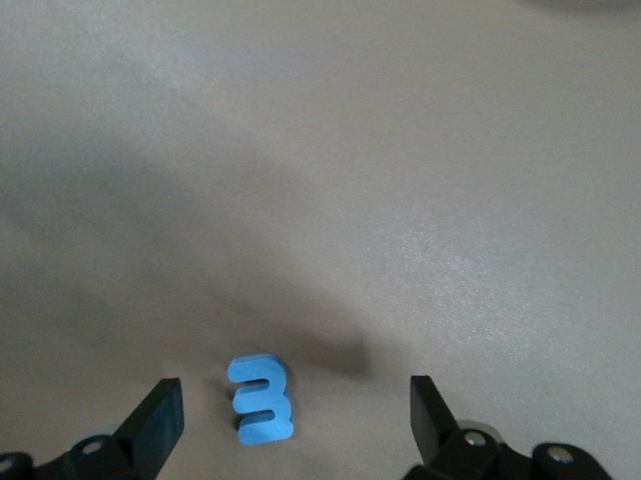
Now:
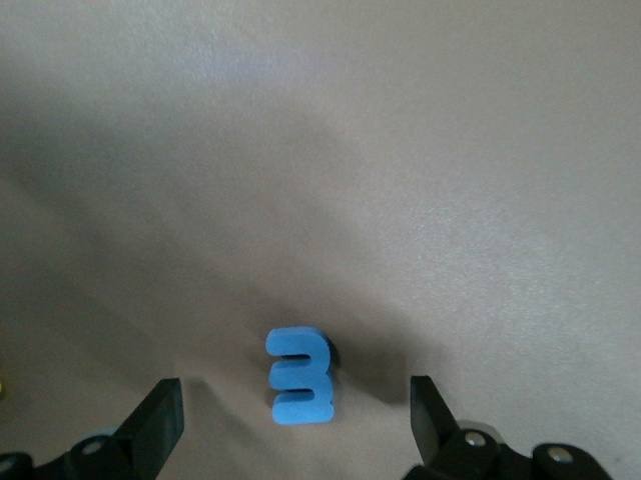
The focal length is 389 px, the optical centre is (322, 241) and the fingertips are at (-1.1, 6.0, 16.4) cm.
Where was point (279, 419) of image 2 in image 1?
[245, 440]
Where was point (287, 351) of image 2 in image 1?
[248, 377]
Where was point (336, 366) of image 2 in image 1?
[292, 386]
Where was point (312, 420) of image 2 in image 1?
[275, 438]
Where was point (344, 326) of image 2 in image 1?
[301, 343]
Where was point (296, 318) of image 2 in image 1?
[255, 343]
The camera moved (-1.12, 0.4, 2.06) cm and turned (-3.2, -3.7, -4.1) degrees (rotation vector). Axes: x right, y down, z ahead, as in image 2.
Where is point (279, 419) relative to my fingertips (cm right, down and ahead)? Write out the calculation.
Same point in image 1: (245, 440)
Lens distortion: small, but the point shifts too little to triangulate reliably
Depth ≈ 14.9 cm
Right of the camera = (x − centre x) × depth ÷ focal length = (279 − 322) × 14.9 ÷ 389 = -1.6 cm
Down from the camera = (y − centre y) × depth ÷ focal length = (419 − 241) × 14.9 ÷ 389 = 6.8 cm
Offset = (right, down, depth) − fingertips = (-1.6, 6.8, 14.9) − (-1.1, 6.0, 16.4) = (-0.5, 0.8, -1.5) cm
Between the fingers? yes
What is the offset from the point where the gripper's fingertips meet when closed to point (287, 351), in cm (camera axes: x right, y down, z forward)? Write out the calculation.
Same point in image 1: (248, 377)
Lens distortion: small
Corrected for the turn = (248, 377) rotated by (3.2, 3.7, 4.1) degrees = (266, 347)
Shift in x = 266 − 287 = -21 px
Pixels from centre = 266 − 322 = -56 px
Depth = (focal length × move right − pixels from centre × move ahead) ÷ shift = (389 × (-1.12) − (-56) × 2.06) ÷ (-21) = (-435.68 − (-115.36)) ÷ (-21) = -320.32 ÷ (-21) = 15.3 cm
Right of the camera = (x − centre x) × depth ÷ focal length = (287 − 322) × 15.3 ÷ 389 = -1.4 cm
Down from the camera = (y − centre y) × depth ÷ focal length = (351 − 241) × 15.3 ÷ 389 = 4.3 cm
Offset = (right, down, depth) − fingertips = (-1.4, 4.3, 15.3) − (-1.1, 6.0, 16.4) = (-0.3, -1.7, -1.1) cm
Between the fingers? maybe
